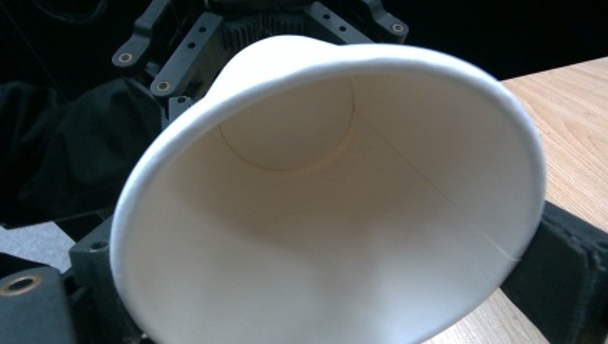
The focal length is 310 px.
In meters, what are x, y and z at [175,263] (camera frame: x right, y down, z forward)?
(-0.028, 0.020, 0.068)

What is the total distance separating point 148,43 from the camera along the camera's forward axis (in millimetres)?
132

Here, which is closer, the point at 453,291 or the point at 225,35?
the point at 453,291

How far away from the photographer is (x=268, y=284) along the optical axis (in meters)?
0.09

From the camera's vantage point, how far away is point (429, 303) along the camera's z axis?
0.08 metres

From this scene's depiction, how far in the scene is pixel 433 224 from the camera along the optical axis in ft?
0.27

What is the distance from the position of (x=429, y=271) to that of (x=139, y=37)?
0.466 feet

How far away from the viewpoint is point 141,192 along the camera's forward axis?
0.05m

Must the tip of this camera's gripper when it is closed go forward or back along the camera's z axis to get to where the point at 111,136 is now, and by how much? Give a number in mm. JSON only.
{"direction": "forward", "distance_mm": 183}

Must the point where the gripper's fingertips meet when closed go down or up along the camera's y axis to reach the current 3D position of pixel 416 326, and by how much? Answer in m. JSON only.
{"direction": "down", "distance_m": 0.033}

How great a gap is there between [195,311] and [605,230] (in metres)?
0.28

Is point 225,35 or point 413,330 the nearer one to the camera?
point 413,330

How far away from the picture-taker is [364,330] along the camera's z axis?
0.265ft

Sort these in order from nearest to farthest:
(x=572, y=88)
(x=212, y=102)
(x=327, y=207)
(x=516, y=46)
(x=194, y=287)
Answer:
(x=212, y=102), (x=194, y=287), (x=327, y=207), (x=572, y=88), (x=516, y=46)

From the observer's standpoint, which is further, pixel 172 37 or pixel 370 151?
pixel 172 37

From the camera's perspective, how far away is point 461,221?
77 millimetres

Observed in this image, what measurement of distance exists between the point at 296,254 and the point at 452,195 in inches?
1.84

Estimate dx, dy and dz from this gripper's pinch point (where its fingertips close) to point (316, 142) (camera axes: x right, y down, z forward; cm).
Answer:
(-0.4, -1.8, 1.5)

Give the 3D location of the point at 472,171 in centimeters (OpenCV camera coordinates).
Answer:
(3.7, 0.0, 6.8)

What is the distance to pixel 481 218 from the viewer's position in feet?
0.23

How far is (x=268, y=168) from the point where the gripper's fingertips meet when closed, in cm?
2.8

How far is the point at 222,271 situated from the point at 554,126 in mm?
385

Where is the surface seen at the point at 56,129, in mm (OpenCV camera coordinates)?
(-239, -41, 300)

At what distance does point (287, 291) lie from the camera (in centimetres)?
8.6

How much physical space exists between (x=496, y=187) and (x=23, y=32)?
1.25 metres

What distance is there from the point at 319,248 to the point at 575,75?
494 millimetres

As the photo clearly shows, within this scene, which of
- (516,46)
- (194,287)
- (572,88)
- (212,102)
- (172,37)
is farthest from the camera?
(516,46)
